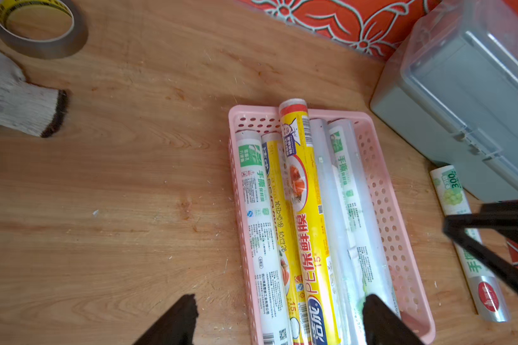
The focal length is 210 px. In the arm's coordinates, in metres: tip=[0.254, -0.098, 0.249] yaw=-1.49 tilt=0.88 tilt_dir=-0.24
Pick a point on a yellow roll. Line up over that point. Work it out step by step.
Yellow roll: pixel (312, 230)
Going straight down, the gripper lands at: (216, 279)
Offset right in the image ≈ 0.101 m
Offset up in the image ≈ 0.056 m
Image right, in the arm's axes = (cos(yaw), sin(yaw)) = (cos(-1.49), sin(-1.49)) = (0.081, -0.997)
Image up, in the arm's axes = (-sin(yaw), cos(yaw)) = (0.997, 0.081)
Move = offset right × image right + offset up × image up = 0.101 × (0.081, -0.997) + 0.056 × (0.997, 0.081) = (0.064, -0.096) m
Goal = tip + move = (0.254, -0.098) + (0.064, -0.096) = (0.318, -0.194) m
Length of the move = √(0.064² + (-0.096)²) = 0.115 m
Lined up before moving (within 0.02 m)? 0.115 ≥ 0.02, so no
